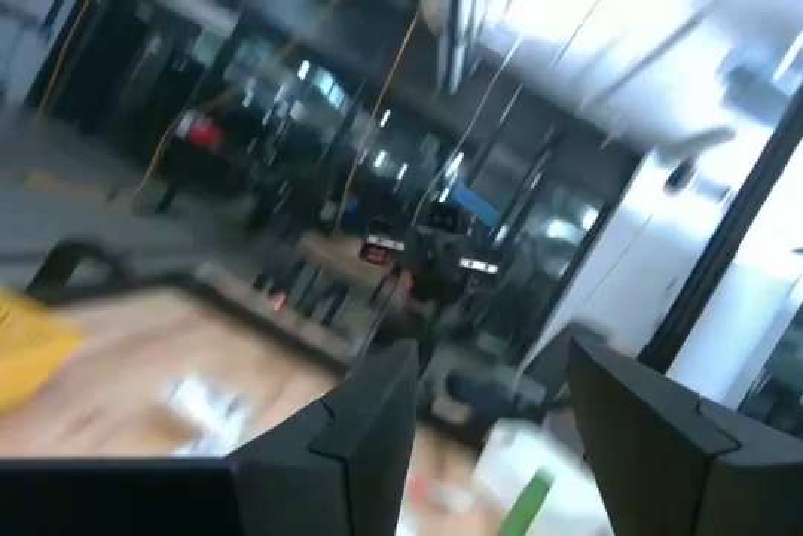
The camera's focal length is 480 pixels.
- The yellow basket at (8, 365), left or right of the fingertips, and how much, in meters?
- Left: 0.309 m.
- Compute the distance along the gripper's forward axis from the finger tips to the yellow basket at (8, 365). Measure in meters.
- 0.180 m.
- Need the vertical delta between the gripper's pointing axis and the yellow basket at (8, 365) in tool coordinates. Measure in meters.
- Down: 0.111 m.
